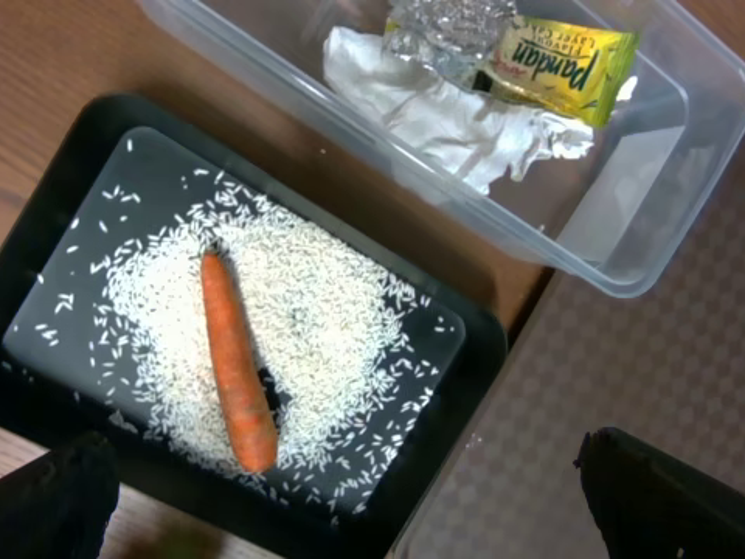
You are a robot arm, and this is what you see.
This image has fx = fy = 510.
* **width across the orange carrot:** 2.2cm
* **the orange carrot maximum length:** 13.2cm
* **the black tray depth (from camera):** 29.4cm
